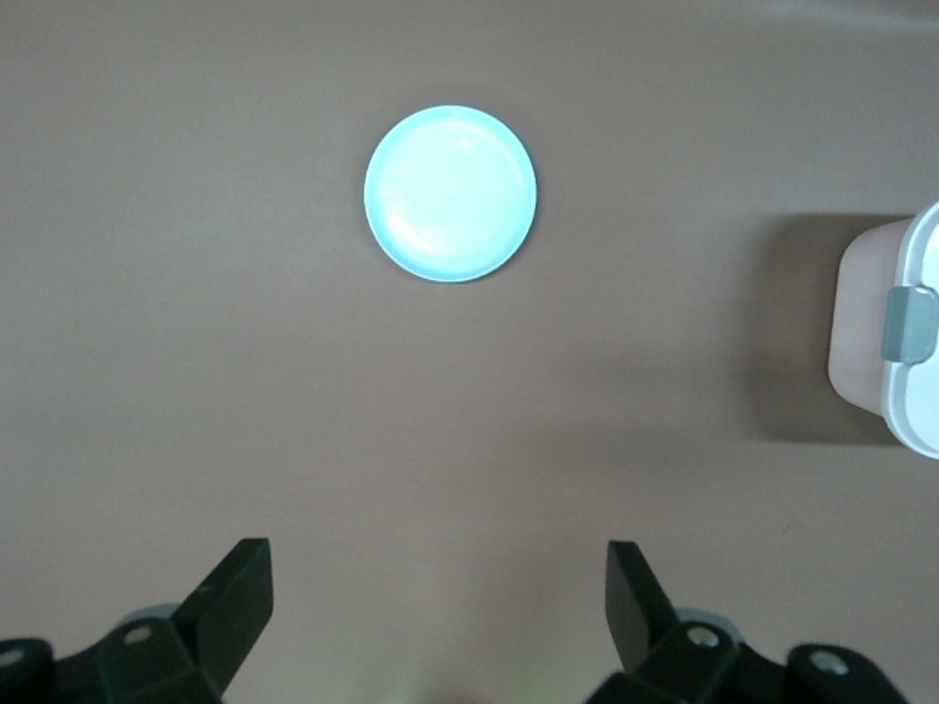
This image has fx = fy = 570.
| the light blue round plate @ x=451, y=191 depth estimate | 0.621m |
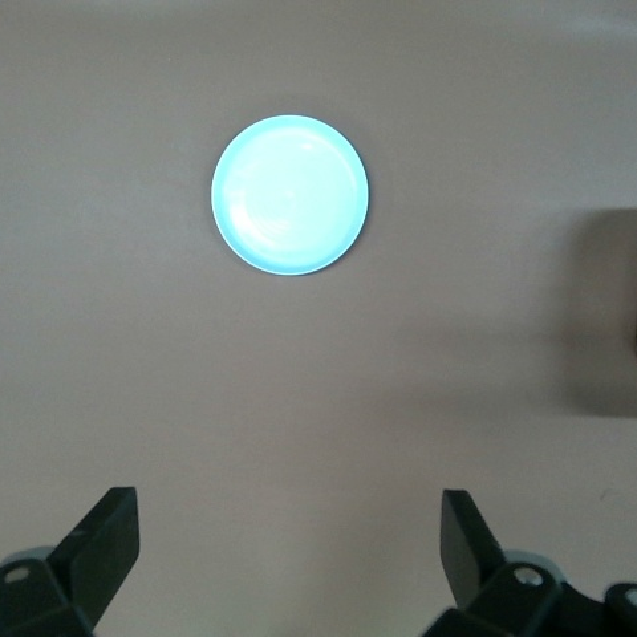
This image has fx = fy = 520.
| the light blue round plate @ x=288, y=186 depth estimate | 0.616m |
